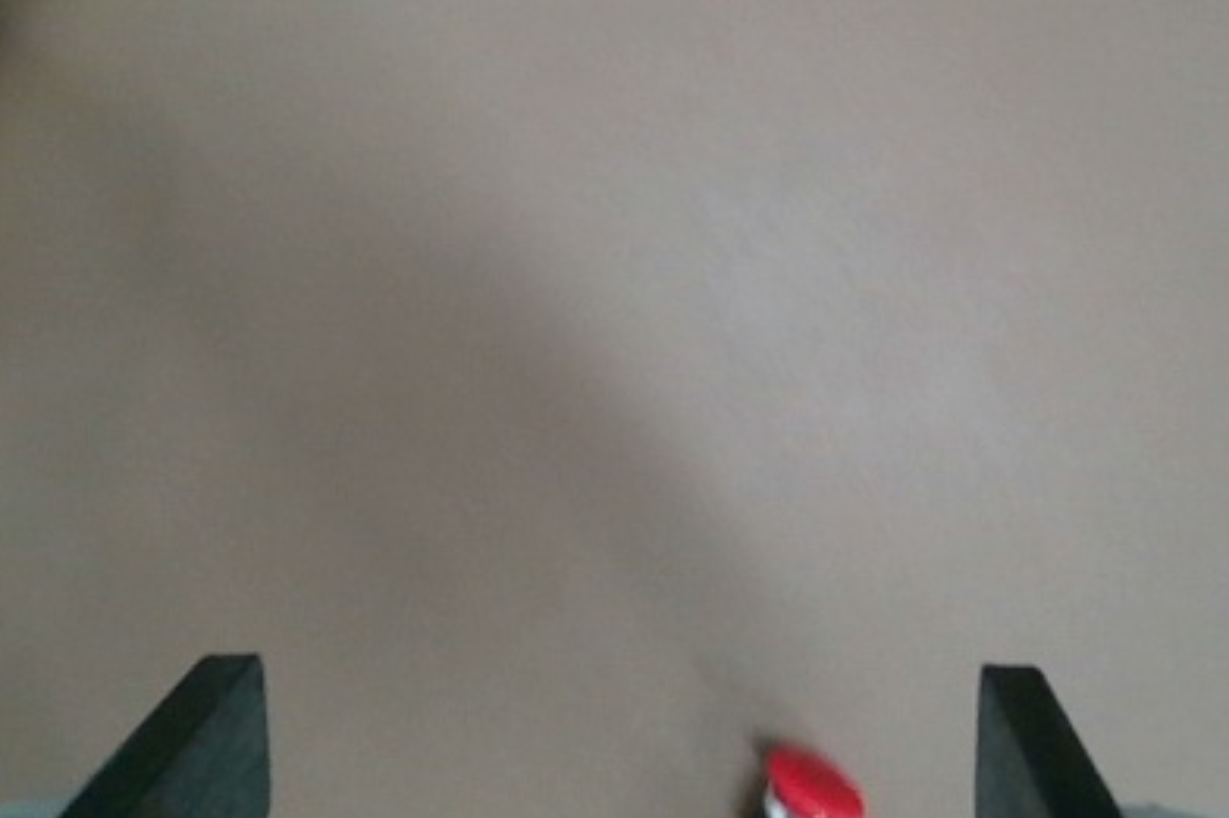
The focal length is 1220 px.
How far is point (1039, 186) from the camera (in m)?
0.46
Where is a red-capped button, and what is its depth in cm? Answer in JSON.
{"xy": [807, 781], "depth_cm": 42.3}
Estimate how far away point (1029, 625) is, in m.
0.46
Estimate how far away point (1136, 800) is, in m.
0.46
